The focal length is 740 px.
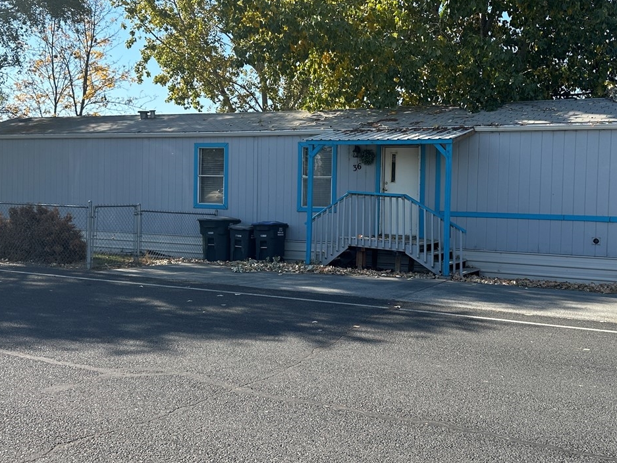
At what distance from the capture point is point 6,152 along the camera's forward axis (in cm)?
2057

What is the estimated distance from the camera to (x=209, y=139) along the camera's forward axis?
17.2m

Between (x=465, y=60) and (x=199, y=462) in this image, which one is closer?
(x=199, y=462)

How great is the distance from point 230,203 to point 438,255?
17.8 ft

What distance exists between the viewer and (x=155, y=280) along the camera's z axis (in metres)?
12.7

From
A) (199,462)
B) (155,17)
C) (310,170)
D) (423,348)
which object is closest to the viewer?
(199,462)

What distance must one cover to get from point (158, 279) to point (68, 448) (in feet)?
27.0

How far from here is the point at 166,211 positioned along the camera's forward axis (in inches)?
686

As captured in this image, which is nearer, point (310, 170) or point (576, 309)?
point (576, 309)

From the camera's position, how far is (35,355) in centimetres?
715

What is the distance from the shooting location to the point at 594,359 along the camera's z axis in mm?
7155

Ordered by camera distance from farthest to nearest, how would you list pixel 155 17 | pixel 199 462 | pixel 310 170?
pixel 155 17, pixel 310 170, pixel 199 462

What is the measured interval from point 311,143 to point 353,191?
4.15 ft

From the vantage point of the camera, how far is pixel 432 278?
13.1 m

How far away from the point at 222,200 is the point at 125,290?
232 inches

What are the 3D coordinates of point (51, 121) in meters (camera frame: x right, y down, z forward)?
(-7.48, -3.23, 22.00)

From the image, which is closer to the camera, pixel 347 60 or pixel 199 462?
pixel 199 462

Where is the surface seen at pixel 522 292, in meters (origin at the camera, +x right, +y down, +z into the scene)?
(3.39, 0.97, 11.60)

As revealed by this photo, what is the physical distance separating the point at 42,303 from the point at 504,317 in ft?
20.1

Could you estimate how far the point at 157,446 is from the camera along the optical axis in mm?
4792

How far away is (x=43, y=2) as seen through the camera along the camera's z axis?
2007 cm

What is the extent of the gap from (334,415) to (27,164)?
16.9 m

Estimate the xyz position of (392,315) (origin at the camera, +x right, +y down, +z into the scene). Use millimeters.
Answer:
(1081, 1082, 9528)
